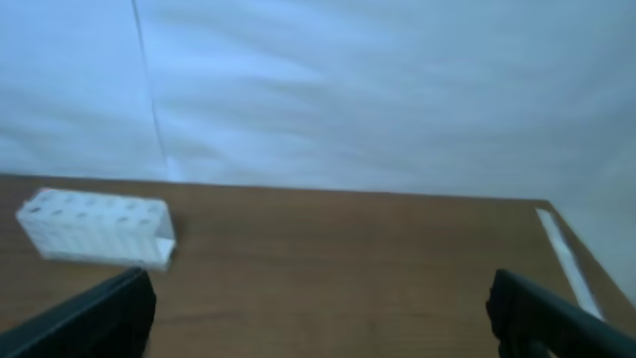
| farther from lens, the spot at (491, 205) or the rack at (93, 227) | The spot at (491, 205) |
| the spot at (626, 152) camera distance | 64.7cm |
| the spot at (426, 124) depth (from camera) | 59.6cm |
| the spot at (117, 313)/the spot at (615, 166) farther from lens | The spot at (615, 166) |
